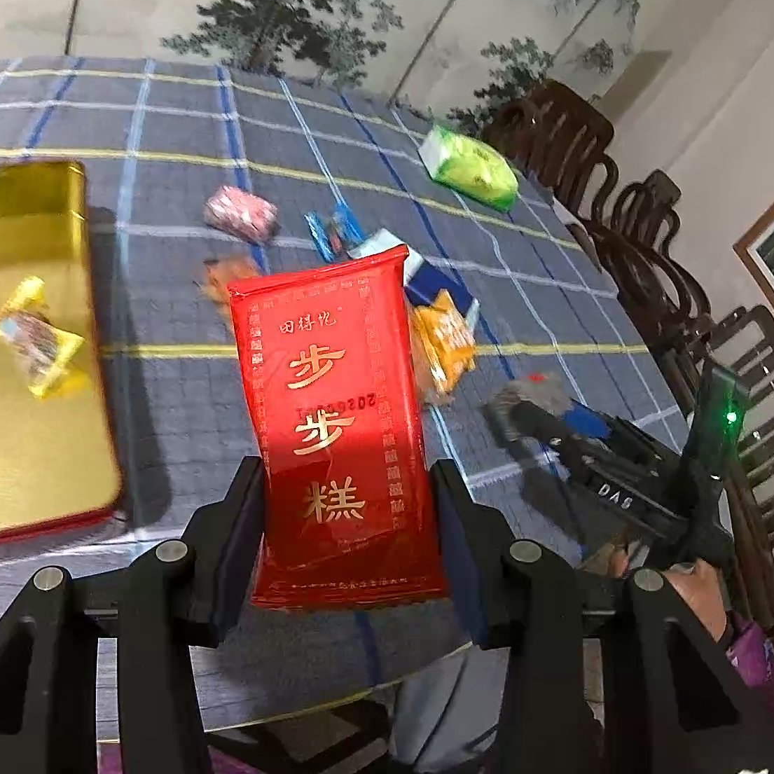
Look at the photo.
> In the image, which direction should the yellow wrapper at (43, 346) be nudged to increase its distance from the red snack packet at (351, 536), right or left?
Left
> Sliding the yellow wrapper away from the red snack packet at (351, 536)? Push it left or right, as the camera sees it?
Left
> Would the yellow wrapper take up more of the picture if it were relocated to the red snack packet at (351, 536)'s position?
Yes
